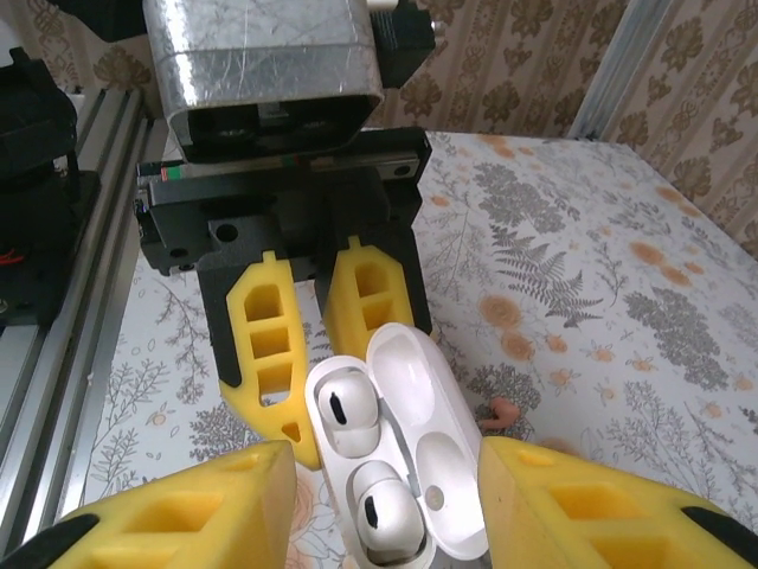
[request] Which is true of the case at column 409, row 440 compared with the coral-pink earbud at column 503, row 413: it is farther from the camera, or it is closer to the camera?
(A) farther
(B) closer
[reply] (B) closer
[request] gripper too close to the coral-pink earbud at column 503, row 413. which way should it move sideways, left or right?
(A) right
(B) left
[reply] (B) left
